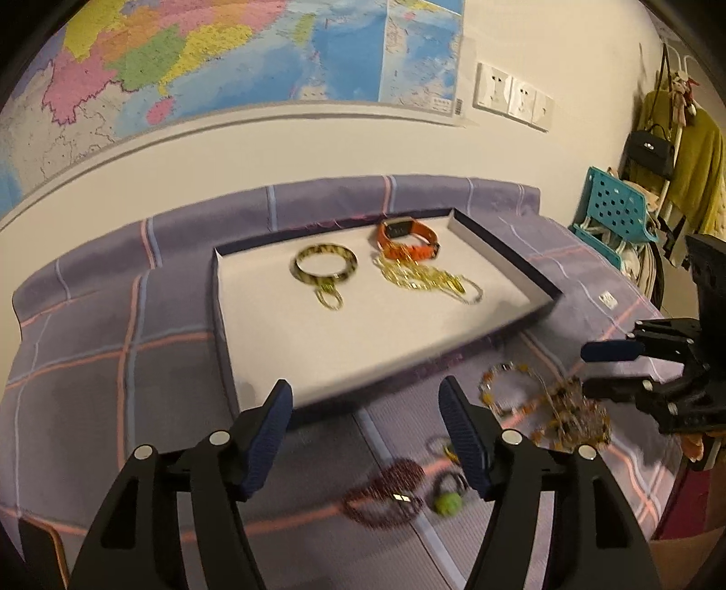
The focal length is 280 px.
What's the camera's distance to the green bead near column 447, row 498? About 12.2 centimeters
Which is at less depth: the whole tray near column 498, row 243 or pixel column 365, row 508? Pixel column 365, row 508
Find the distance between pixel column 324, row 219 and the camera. About 36.0 centimeters
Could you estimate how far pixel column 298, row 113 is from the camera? About 27.0 centimeters
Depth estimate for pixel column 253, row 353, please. About 19.1 centimeters
